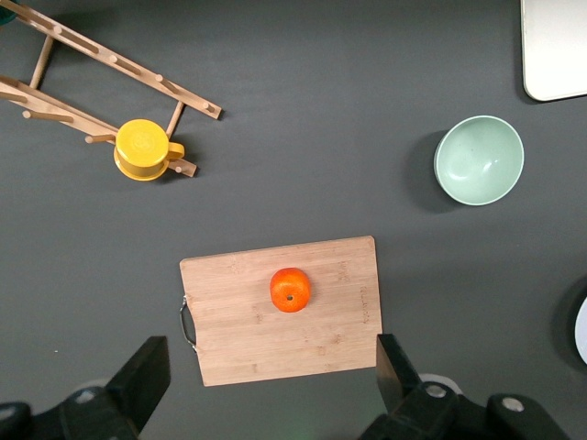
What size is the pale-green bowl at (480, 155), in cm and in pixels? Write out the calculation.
Physical size ≈ 13.0 cm
Endpoints: (450, 130), (509, 190)
Apparent size = √((509 − 450)² + (190 − 130)²) = 84 px
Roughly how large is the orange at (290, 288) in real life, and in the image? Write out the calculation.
Physical size ≈ 7.0 cm
Endpoints: (290, 268), (290, 312)
Apparent size = 312 − 268 = 44 px
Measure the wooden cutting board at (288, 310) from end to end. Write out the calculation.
Physical size ≈ 32.4 cm
Endpoints: (194, 323), (379, 299)
Apparent size = √((379 − 194)² + (323 − 299)²) = 187 px
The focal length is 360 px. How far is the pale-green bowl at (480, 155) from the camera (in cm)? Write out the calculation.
Distance from the camera = focal length × physical size ÷ apparent size = 360 × 13.0 ÷ 84 = 55.7 cm
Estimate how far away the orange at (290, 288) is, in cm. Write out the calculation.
Distance from the camera = focal length × physical size ÷ apparent size = 360 × 7.0 ÷ 44 = 57.3 cm
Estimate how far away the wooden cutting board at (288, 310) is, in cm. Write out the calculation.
Distance from the camera = focal length × physical size ÷ apparent size = 360 × 32.4 ÷ 187 = 62.4 cm
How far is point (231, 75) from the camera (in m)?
0.559
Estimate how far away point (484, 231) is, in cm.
60.9
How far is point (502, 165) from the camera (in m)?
0.559
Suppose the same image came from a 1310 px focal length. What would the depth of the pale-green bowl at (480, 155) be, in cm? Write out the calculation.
Distance from the camera = focal length × physical size ÷ apparent size = 1310 × 13.0 ÷ 84 = 202.7 cm
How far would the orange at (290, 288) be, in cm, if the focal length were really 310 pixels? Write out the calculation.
Distance from the camera = focal length × physical size ÷ apparent size = 310 × 7.0 ÷ 44 = 49.3 cm
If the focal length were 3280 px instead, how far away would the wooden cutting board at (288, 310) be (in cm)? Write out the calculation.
Distance from the camera = focal length × physical size ÷ apparent size = 3280 × 32.4 ÷ 187 = 568.3 cm
